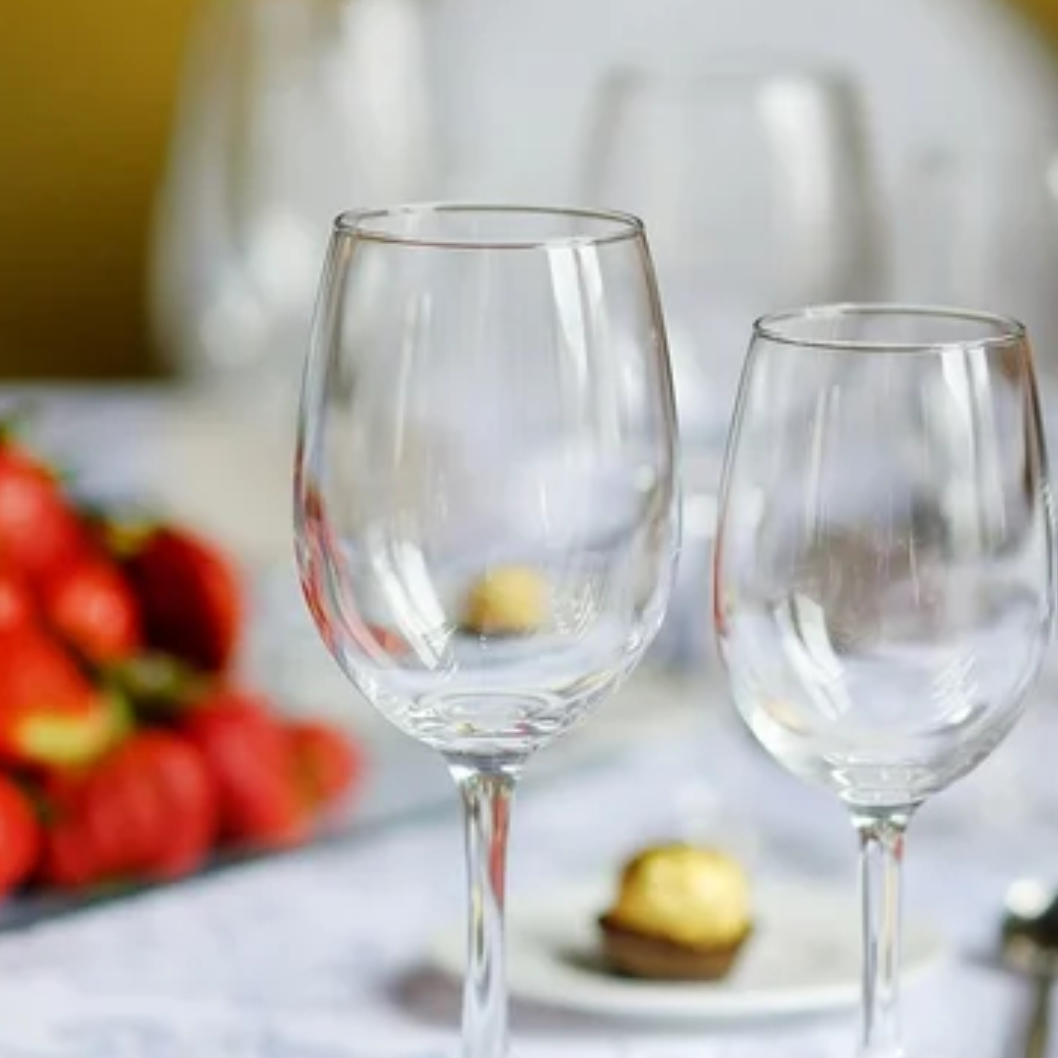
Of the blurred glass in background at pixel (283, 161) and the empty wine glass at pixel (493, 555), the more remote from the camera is the blurred glass in background.
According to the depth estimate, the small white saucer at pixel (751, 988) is 112.6 cm from the camera.
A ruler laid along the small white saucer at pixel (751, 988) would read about 12.0 cm.
